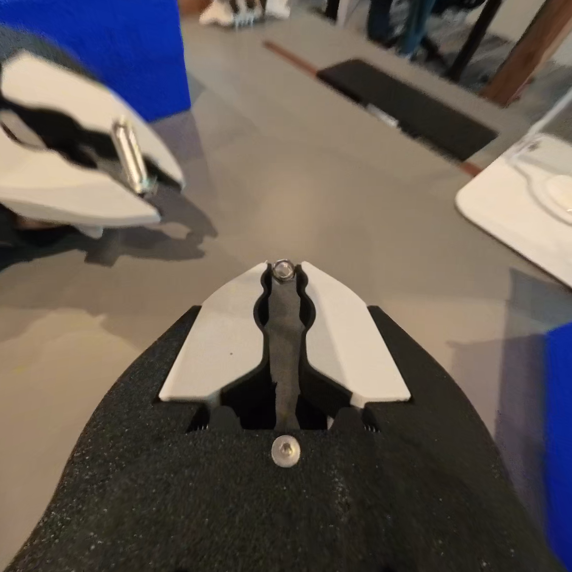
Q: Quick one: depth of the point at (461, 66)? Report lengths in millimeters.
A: 1368 mm.
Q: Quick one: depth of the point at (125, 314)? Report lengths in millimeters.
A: 171 mm.
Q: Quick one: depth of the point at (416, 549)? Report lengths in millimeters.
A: 37 mm.
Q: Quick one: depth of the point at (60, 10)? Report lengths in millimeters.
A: 176 mm.
